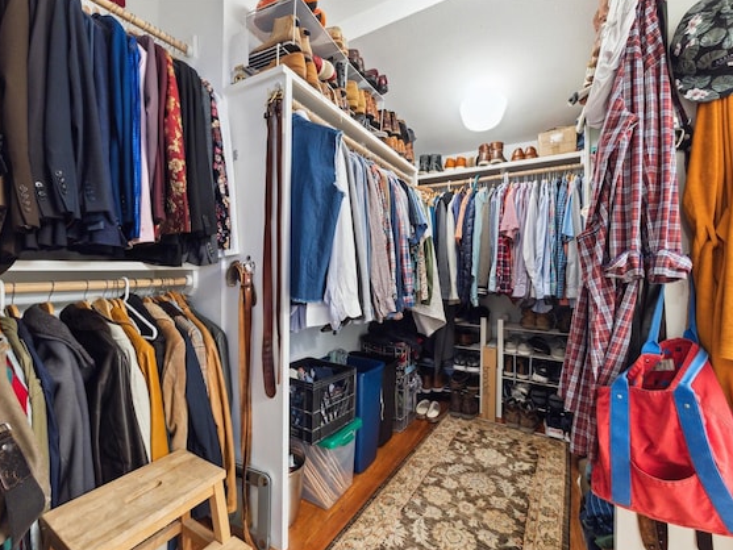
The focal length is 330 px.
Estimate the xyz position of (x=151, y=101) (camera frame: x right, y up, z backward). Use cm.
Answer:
(-67, 54, -100)

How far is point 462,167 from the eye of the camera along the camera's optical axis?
2.78 meters

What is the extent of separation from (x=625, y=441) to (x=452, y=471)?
134cm

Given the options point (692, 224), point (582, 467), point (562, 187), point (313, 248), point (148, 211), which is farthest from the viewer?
point (562, 187)

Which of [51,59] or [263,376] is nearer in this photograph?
[51,59]

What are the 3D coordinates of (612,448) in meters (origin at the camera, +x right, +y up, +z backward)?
(0.51, -0.36, -0.71)

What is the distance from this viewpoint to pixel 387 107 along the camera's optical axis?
2597 millimetres

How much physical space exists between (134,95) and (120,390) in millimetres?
858

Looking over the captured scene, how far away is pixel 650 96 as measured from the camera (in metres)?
0.80

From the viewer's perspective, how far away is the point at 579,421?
2.95 ft

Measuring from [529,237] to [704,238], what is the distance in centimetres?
148

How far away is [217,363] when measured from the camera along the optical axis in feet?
4.06

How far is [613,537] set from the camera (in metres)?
0.89

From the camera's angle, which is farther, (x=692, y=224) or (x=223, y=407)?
(x=223, y=407)

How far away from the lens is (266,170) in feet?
4.08

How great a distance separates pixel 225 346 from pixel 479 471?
1.52 meters

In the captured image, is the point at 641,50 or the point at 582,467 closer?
the point at 641,50

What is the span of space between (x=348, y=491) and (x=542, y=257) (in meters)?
1.76

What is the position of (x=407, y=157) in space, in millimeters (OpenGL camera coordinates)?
(283, 838, -2357)

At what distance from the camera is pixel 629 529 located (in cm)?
79

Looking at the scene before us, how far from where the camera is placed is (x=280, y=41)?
128cm

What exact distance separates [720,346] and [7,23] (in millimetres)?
1681

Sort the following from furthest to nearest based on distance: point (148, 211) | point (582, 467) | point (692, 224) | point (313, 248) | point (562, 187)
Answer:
point (562, 187) → point (582, 467) → point (313, 248) → point (148, 211) → point (692, 224)
